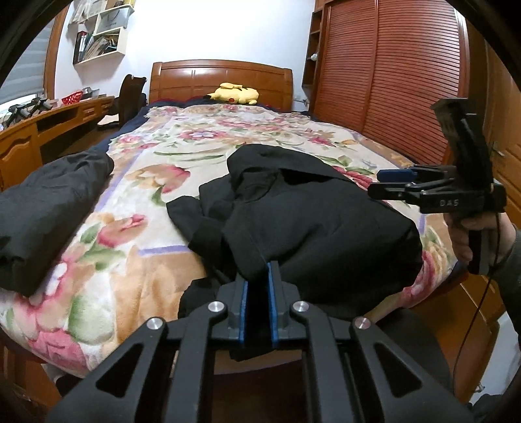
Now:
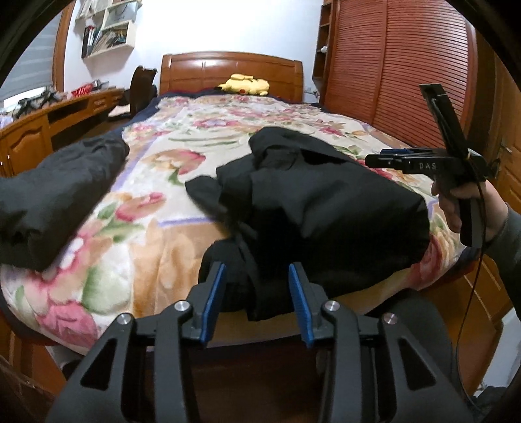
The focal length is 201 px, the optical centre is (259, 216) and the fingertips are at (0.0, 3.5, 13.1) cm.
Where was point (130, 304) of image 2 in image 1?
[114, 336]
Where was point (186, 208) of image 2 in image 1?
[167, 233]
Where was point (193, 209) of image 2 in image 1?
[174, 236]
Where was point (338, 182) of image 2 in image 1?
[321, 204]
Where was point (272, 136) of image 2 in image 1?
[250, 156]
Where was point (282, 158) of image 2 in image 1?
[259, 182]
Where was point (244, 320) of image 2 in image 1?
[227, 359]
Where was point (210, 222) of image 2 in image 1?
[190, 251]
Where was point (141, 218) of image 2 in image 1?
[122, 244]
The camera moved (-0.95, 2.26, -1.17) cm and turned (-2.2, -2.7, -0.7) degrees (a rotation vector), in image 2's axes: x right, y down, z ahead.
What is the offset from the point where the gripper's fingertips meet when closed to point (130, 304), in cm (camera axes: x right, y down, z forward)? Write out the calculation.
Same point in image 1: (114, 336)
Lens distortion: too large to triangulate
Depth ≈ 14.3 cm
Right of the camera ≈ -11.8 cm
Down from the camera ≈ 8.1 cm
From the fingertips = (right, down, depth) − fingertips = (-11.8, 8.1, 14.3) − (0.0, 3.5, 13.1) = (-11.8, 4.6, 1.2) cm
Would closing now pinch that exact spot? no
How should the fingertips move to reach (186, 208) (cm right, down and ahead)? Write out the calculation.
Same point in image 1: (167, 233)
Lens distortion: too large to triangulate
Depth ≈ 26.2 cm
Right of the camera ≈ -10.0 cm
Down from the camera ≈ -1.1 cm
From the fingertips = (right, down, depth) − fingertips = (-10.0, -1.1, 26.2) − (0.0, 3.5, 13.1) = (-10.0, -4.6, 13.1) cm
Would closing now pinch that exact spot? no
